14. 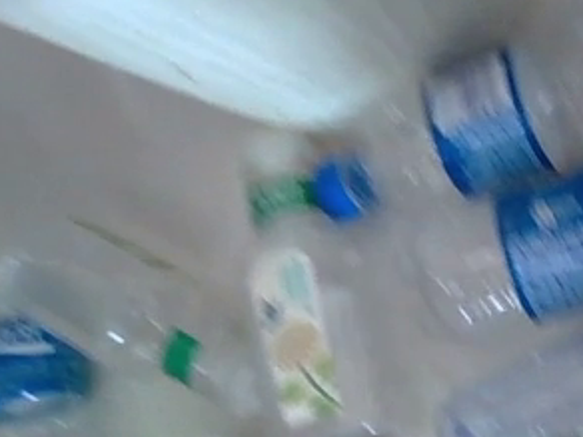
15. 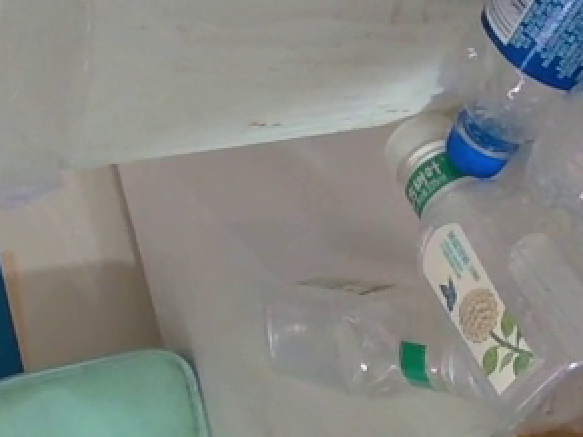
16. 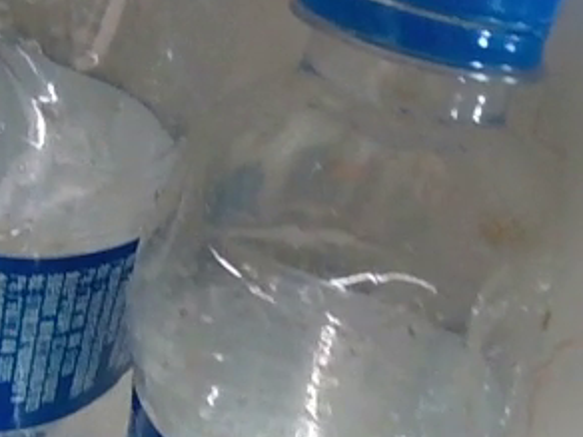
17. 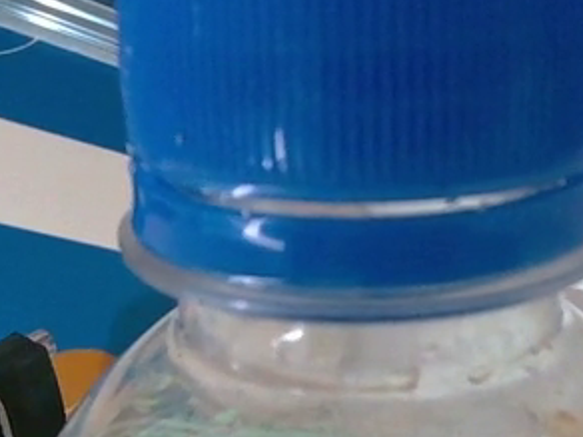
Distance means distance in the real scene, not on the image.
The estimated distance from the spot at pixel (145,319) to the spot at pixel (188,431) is 78.0 centimetres.
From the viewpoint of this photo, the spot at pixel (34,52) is 85.7 centimetres away.
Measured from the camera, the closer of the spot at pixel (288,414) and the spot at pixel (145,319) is the spot at pixel (288,414).
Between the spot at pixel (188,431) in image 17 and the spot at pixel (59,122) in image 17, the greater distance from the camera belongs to the spot at pixel (59,122) in image 17.
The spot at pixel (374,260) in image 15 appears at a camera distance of 48.7 centimetres.
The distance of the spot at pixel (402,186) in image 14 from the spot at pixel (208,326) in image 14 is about 12.5 centimetres.
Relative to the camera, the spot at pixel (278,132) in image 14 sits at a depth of 39.7 centimetres.
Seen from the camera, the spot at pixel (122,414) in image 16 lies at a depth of 19.4 centimetres.
